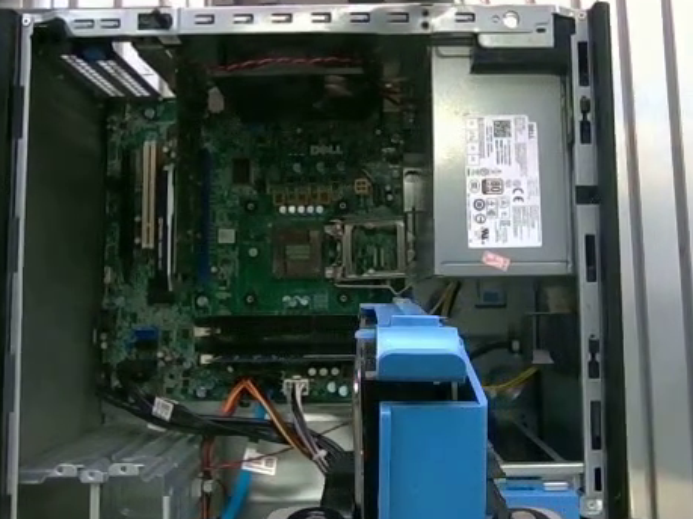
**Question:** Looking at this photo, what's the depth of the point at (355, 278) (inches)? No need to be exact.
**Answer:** 19 in.

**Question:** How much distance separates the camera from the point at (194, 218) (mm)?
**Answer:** 458 mm.

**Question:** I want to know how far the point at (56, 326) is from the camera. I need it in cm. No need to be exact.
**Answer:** 40 cm.

